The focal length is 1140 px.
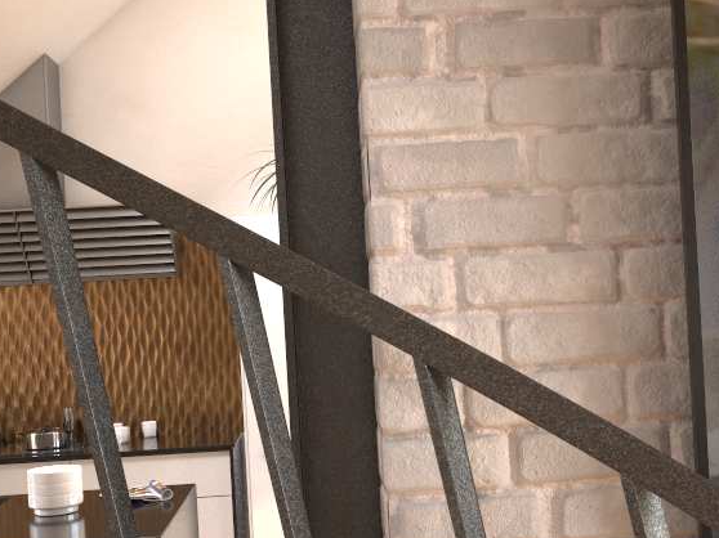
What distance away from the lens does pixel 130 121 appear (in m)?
6.07

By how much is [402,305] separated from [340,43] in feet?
1.29

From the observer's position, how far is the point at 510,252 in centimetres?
137

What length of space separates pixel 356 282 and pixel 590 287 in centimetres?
32

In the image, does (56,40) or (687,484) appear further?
(56,40)

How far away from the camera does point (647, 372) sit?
4.52ft

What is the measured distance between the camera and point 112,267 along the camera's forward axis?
5.97 metres

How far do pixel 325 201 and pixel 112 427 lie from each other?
42 cm

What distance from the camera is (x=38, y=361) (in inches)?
237

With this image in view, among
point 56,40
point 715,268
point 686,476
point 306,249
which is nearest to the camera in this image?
point 686,476

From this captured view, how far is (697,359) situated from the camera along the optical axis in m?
1.30

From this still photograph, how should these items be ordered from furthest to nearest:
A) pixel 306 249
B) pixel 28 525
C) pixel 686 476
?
pixel 28 525
pixel 306 249
pixel 686 476

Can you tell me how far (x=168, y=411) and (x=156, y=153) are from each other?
1.37m

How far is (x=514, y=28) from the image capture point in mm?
1381

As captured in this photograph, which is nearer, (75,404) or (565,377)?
(565,377)

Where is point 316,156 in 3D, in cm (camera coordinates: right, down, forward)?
(-6, -15, 153)

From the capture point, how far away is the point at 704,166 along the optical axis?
51.1 inches

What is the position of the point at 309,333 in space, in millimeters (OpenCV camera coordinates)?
(-66, 87, 1520)

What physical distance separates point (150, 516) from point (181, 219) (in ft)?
8.50

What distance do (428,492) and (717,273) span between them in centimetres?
42

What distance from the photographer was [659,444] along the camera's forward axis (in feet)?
4.50

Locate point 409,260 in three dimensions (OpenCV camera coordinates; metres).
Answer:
(0.06, -0.01, 1.37)

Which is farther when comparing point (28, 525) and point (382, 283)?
point (28, 525)
